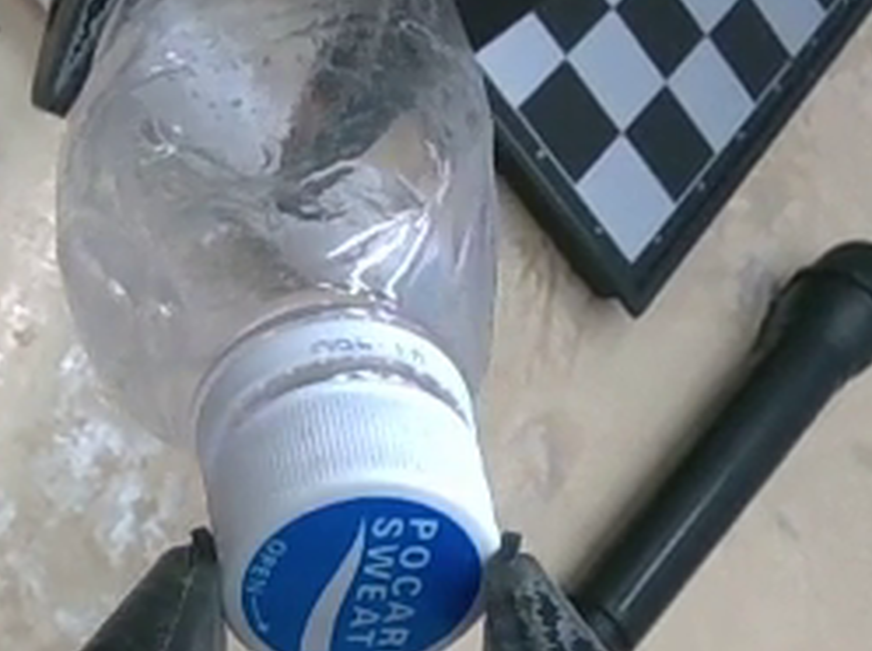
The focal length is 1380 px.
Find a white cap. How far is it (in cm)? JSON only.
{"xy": [351, 505], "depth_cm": 13.4}
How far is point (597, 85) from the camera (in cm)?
51.2
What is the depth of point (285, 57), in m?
0.169
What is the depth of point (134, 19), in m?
0.192
